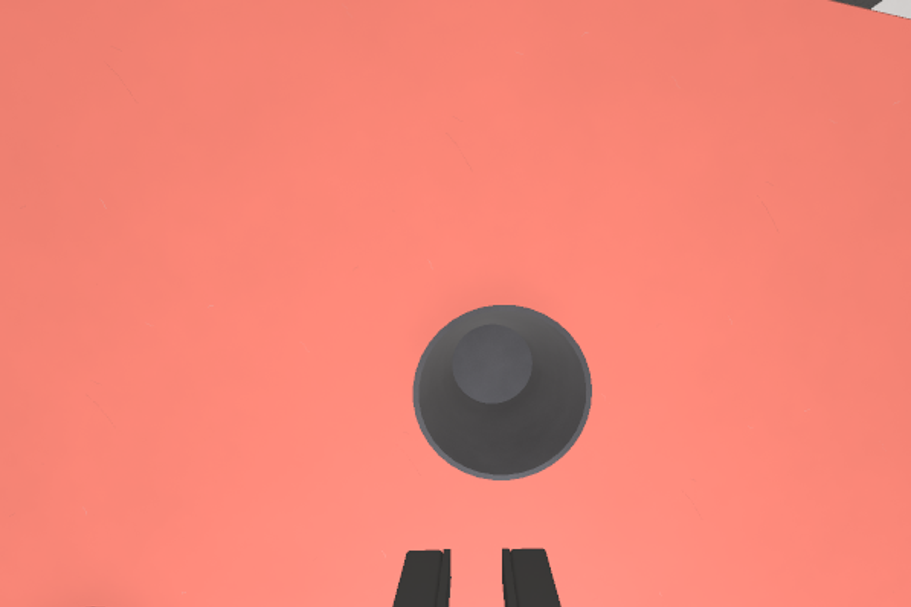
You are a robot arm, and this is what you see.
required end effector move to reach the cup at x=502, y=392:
right 2.0 centimeters; up 1.1 centimeters; forward 20.3 centimeters
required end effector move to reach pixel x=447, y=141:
left 1.8 centimeters; up 18.5 centimeters; forward 20.6 centimeters
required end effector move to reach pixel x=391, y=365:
left 6.1 centimeters; up 3.1 centimeters; forward 20.6 centimeters
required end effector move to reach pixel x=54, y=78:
left 27.2 centimeters; up 22.0 centimeters; forward 20.2 centimeters
